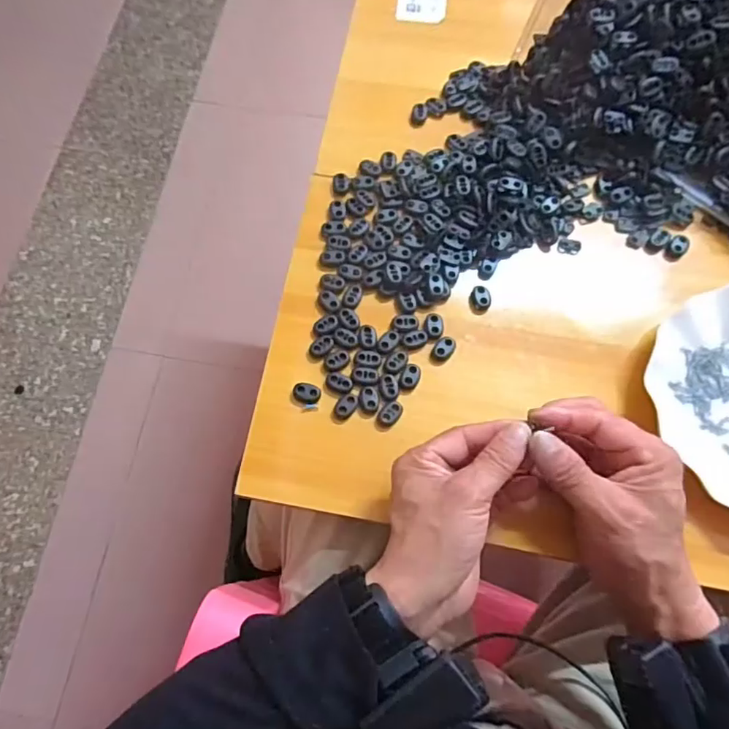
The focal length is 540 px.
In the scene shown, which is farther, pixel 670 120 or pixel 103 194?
pixel 103 194

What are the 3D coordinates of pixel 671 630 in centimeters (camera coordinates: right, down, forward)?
(17.4, 15.4, 32.3)

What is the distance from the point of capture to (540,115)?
51.8cm

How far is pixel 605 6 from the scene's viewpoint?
502mm

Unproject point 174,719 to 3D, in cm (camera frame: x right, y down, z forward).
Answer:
(-11.3, 21.2, 29.8)

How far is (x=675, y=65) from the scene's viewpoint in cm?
50.6

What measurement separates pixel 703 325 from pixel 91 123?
4.112 ft

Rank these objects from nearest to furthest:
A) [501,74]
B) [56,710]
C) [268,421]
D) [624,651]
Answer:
[624,651]
[268,421]
[501,74]
[56,710]

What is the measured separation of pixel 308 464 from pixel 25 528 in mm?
688

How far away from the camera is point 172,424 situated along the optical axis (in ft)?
3.001

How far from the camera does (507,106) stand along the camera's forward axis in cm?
53.5

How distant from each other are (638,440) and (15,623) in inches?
35.16

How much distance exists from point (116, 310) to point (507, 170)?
0.781 m

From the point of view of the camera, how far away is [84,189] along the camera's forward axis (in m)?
1.093

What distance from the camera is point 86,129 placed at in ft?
3.845

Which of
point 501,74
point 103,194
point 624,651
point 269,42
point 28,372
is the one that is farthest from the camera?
point 269,42

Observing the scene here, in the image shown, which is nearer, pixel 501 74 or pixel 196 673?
pixel 196 673

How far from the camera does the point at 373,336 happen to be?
1.445 ft

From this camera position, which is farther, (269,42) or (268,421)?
(269,42)

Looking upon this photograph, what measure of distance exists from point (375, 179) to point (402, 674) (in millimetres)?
398

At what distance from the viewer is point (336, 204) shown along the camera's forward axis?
489mm

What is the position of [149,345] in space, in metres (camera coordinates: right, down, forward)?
(-0.396, -0.034, 0.948)

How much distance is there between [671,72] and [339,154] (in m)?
0.288
